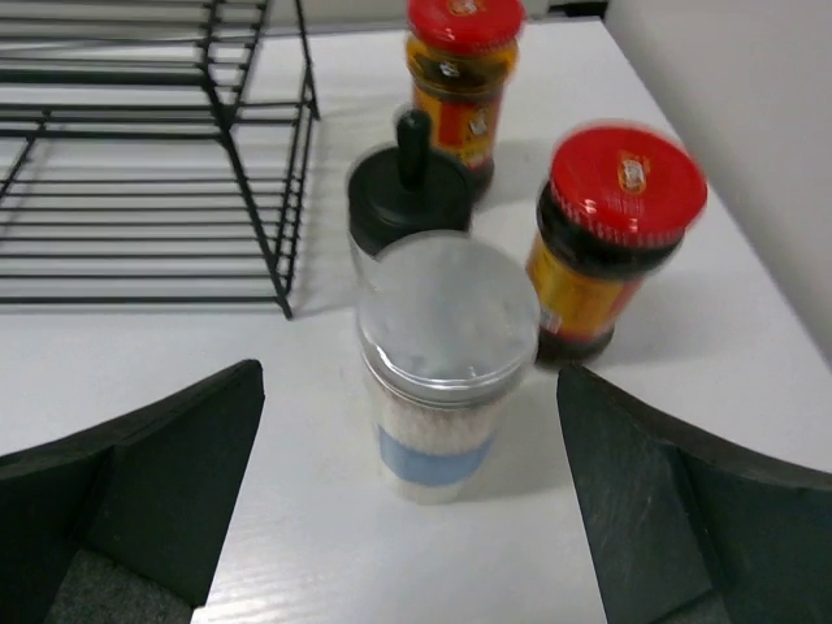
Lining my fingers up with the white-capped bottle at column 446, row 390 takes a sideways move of 0.4in right.
